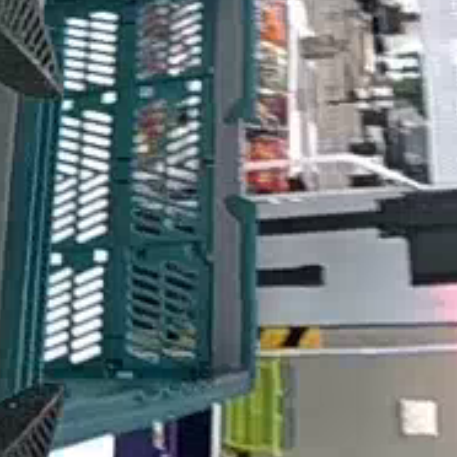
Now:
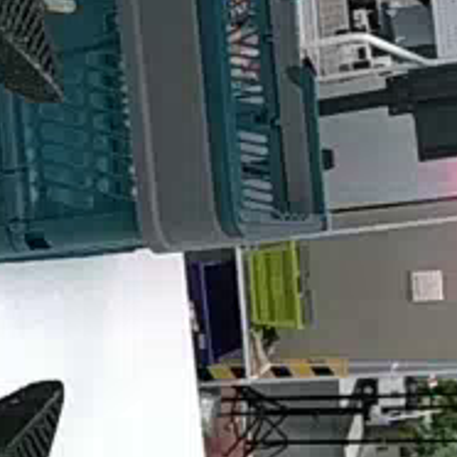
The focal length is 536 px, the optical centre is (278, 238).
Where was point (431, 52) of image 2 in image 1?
[425, 178]
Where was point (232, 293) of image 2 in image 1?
[207, 408]
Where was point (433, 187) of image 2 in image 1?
[430, 311]
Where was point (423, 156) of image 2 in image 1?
[416, 280]
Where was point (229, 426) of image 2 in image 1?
out of view
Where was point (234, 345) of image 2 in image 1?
out of view
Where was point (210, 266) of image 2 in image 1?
hidden
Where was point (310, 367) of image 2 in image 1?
out of view
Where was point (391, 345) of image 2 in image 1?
out of view
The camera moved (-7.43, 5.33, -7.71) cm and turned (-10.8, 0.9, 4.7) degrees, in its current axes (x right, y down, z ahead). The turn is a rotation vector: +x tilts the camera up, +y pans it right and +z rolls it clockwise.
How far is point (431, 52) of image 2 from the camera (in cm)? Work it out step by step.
In image 1: (425, 178)
Lens distortion: small
Without the rotation = (425, 178) rotated by (10.8, -0.9, -4.7) degrees = (412, 61)
Parallax in x = 412 - 431 = -19 px
Pixels from centre = 412 - 278 = 134 px
Depth = (focal length * move right - pixels from centre * move ahead) / parallax = (536 * (-7.43) - 134 * (-7.71)) / (-19) = (-3982.48 - (-1033.14)) / (-19) = -2949.34 / (-19) = 155.2 cm
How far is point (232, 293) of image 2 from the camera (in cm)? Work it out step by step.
In image 1: (207, 408)
Lens distortion: small
Without the rotation = (207, 408) rotated by (10.8, -0.9, -4.7) degrees = (211, 308)
Parallax in x = 211 - 232 = -21 px
Pixels from centre = 211 - 278 = -67 px
Depth = (focal length * move right - pixels from centre * move ahead) / parallax = (536 * (-7.43) - (-67) * (-7.71)) / (-21) = (-3982.48 - 516.57) / (-21) = -4499.05 / (-21) = 214.2 cm
